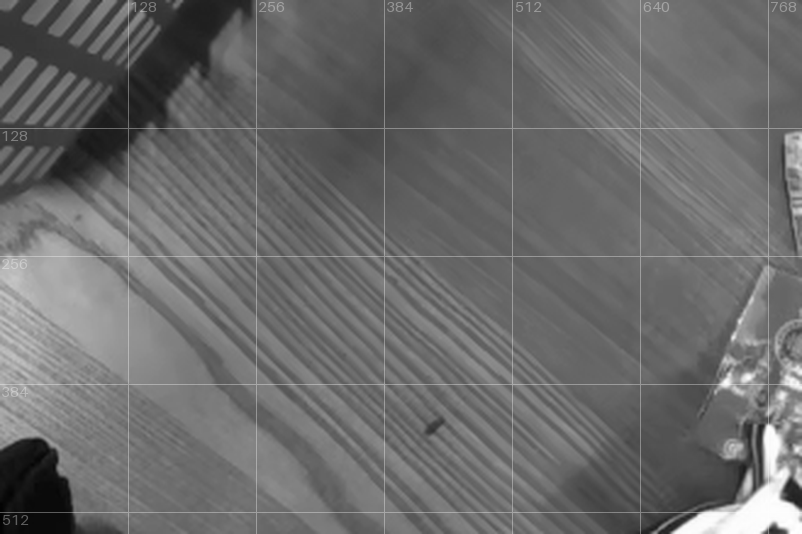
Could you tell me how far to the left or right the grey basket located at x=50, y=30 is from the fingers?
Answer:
0.132 m left.
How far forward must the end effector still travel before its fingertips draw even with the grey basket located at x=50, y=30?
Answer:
0.179 m.
